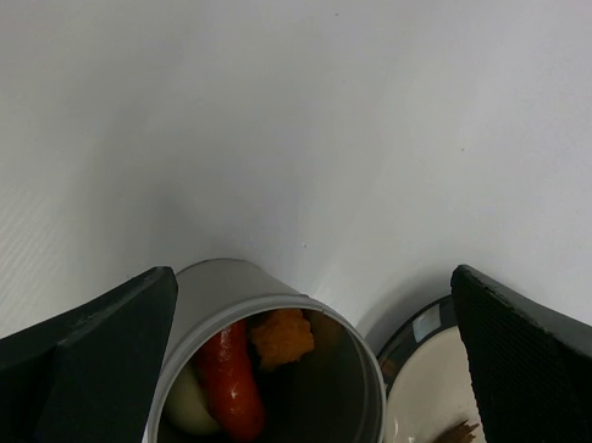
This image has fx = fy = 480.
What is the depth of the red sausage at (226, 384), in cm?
25.5
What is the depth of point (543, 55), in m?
0.431
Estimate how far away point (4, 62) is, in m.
0.294
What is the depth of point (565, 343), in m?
0.085
